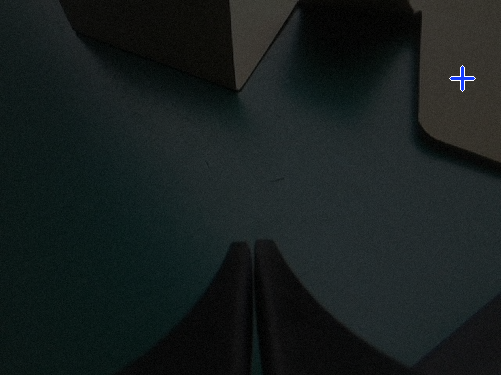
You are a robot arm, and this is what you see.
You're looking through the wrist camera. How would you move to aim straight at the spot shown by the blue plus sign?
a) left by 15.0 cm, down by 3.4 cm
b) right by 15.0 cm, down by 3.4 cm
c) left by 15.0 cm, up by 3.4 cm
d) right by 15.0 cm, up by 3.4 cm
d) right by 15.0 cm, up by 3.4 cm
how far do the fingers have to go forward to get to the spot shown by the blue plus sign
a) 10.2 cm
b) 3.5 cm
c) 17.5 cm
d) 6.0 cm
c) 17.5 cm
